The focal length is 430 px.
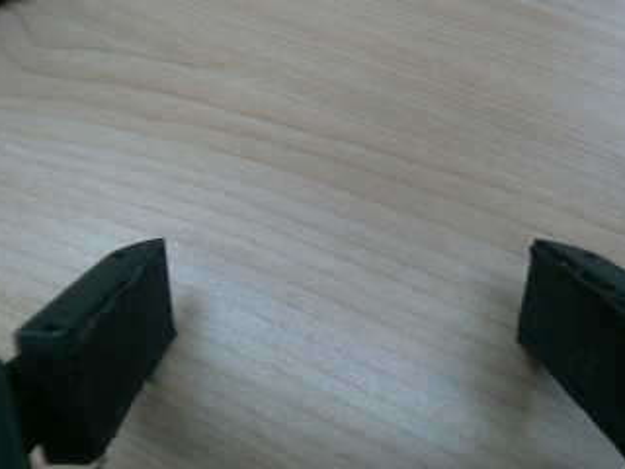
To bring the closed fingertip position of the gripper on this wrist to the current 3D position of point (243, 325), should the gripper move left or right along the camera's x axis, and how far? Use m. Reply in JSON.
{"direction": "left", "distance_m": 0.025}

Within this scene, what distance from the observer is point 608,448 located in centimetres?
9.0

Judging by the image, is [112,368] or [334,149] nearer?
[112,368]

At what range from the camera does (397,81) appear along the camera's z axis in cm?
13.6

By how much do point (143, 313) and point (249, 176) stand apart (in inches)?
2.21

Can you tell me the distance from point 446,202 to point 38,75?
13.6 centimetres

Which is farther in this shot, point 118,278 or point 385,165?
point 385,165

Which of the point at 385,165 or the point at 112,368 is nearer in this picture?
the point at 112,368

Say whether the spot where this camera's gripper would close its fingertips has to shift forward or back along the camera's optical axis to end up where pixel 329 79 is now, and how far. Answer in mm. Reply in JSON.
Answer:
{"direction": "forward", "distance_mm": 24}

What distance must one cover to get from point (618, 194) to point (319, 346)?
9.3 cm

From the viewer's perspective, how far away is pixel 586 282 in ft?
0.228

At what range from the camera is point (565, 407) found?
0.093m

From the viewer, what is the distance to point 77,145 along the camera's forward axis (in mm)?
125

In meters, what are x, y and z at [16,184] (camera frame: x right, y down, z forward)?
(-0.084, -0.014, 0.119)

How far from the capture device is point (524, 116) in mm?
129

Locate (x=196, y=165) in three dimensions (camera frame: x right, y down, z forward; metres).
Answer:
(-0.033, -0.020, 0.122)

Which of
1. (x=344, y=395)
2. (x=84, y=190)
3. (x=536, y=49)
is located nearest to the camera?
(x=344, y=395)

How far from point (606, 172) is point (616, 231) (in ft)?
0.062

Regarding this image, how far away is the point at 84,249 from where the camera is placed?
110 millimetres

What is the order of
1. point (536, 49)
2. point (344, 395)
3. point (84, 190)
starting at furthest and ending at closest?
point (536, 49) > point (84, 190) > point (344, 395)

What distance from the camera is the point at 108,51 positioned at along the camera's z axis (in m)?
0.143

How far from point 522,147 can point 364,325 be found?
7.2 cm

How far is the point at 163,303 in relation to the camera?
3.24 inches

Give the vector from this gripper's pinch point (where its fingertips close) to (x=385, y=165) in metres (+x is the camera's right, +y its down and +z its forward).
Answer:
(0.013, -0.026, 0.009)

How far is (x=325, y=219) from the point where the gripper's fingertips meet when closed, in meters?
0.011

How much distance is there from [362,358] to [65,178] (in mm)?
96

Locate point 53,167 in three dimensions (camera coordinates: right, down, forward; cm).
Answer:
(-7.5, -2.0, 12.2)
